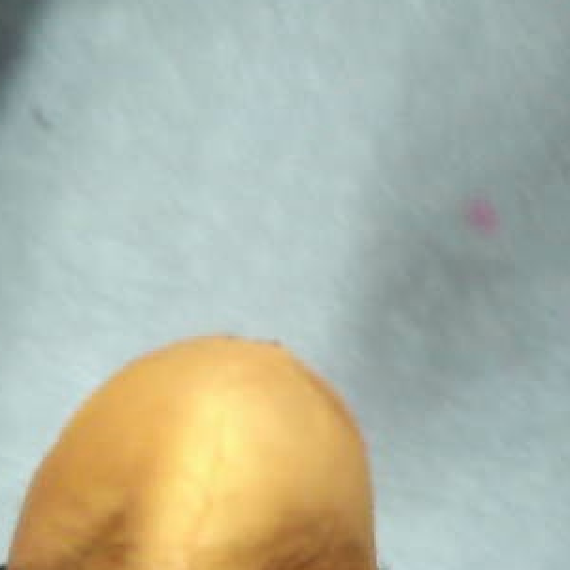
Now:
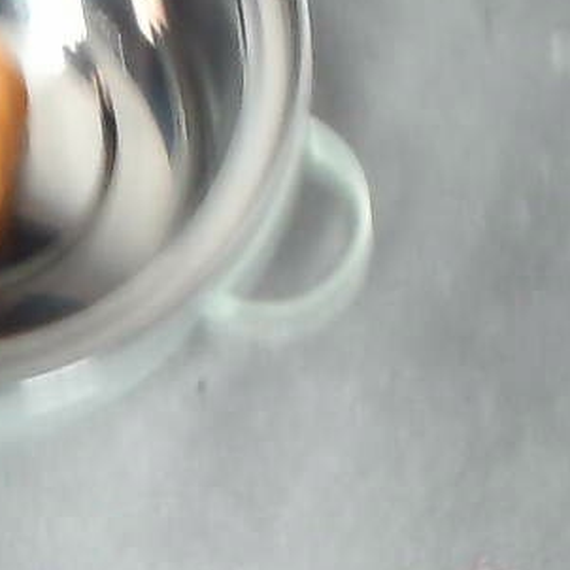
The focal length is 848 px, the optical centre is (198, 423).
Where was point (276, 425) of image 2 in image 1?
[145, 128]
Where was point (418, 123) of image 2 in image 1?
out of view
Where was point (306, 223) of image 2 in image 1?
out of view
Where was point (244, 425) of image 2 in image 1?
[105, 143]
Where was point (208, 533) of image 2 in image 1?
[104, 286]
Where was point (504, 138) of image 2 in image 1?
out of view
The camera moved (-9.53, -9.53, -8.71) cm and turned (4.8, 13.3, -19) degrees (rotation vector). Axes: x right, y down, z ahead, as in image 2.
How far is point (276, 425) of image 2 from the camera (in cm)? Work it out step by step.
Same point in image 1: (145, 128)
Lens distortion: small
Without the rotation = (145, 128) rotated by (-4.8, -13.3, 19) degrees = (38, 164)
Disparity in y = 164 - 425 = -261 px
Pixels from centre = 164 - 423 = -259 px
Depth = (focal length × move down - pixels from centre × move ahead) / disparity = (848 × (-9.53) - (-259) × (-8.71)) / (-261) = (-8081.44 - 2255.89) / (-261) = -10337.33 / (-261) = 39.6 cm
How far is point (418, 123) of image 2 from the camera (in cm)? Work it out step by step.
Same point in image 1: out of view, so can't triangulate
Depth ≈ 42.2 cm
